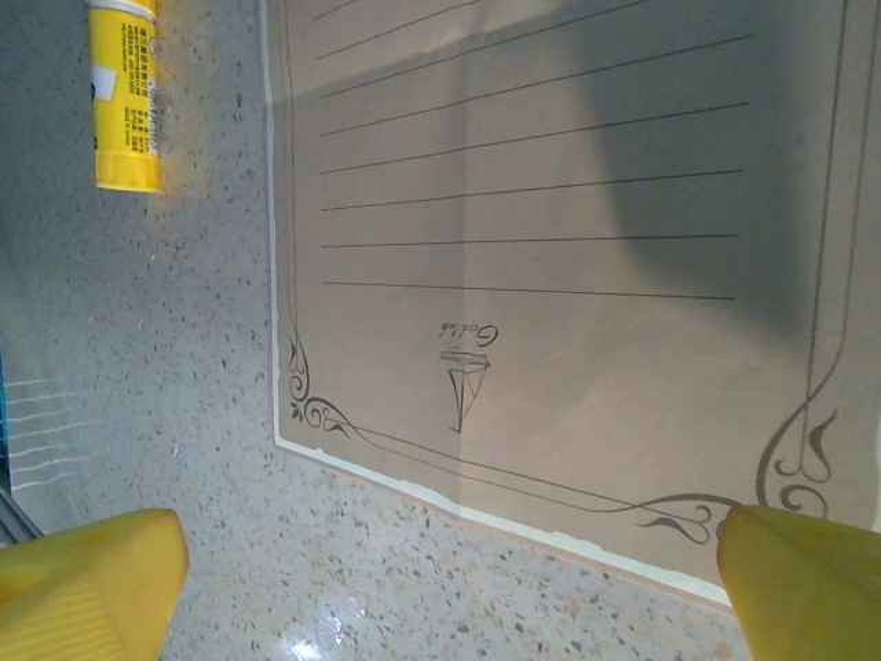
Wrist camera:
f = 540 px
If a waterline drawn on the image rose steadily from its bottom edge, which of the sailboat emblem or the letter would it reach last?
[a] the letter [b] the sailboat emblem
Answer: [a] the letter
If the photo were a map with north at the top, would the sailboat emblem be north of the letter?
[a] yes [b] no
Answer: [b] no
